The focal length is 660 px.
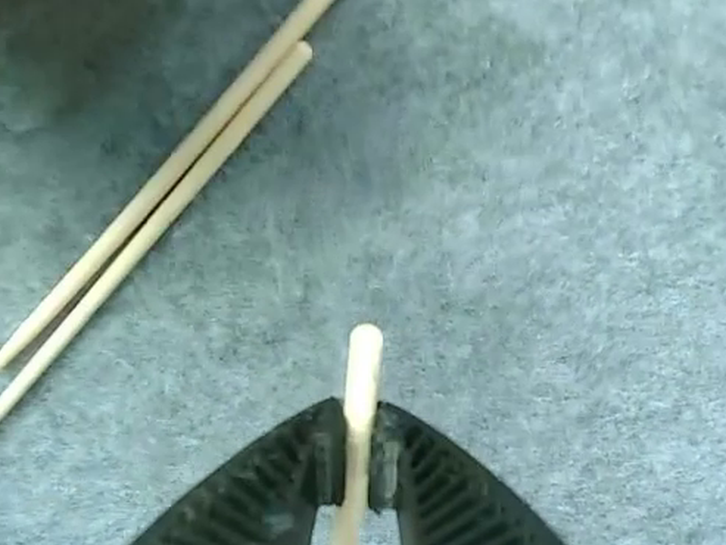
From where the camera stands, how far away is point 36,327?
0.760 feet

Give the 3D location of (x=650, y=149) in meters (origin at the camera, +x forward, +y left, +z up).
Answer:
(0.194, -0.085, 0.036)

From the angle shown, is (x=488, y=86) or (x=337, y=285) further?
(x=337, y=285)

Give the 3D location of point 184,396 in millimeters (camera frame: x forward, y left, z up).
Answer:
(239, 63, -44)

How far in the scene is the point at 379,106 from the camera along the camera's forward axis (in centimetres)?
19.5

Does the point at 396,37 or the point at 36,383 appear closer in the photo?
the point at 396,37

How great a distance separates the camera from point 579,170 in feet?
0.648

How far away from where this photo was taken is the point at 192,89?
19.8 cm

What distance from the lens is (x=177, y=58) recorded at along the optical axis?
0.195m

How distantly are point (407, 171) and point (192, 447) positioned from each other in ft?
0.425

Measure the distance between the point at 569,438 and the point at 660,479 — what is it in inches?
1.51

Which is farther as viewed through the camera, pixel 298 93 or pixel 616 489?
pixel 616 489

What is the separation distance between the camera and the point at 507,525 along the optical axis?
0.302 ft

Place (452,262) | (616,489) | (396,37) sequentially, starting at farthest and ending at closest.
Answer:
(616,489) > (452,262) > (396,37)

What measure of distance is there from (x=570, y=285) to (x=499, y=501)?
12.7cm

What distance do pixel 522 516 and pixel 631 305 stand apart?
13.8 centimetres

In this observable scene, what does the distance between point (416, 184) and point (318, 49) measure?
48 mm

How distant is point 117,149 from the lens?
0.207 metres

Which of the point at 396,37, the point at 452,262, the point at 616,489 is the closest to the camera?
the point at 396,37

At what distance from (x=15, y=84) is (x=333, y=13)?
9.6 centimetres

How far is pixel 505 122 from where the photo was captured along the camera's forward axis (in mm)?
194

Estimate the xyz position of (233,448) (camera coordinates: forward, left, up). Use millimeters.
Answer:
(245, 48, -65)

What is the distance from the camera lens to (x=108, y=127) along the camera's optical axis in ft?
0.671
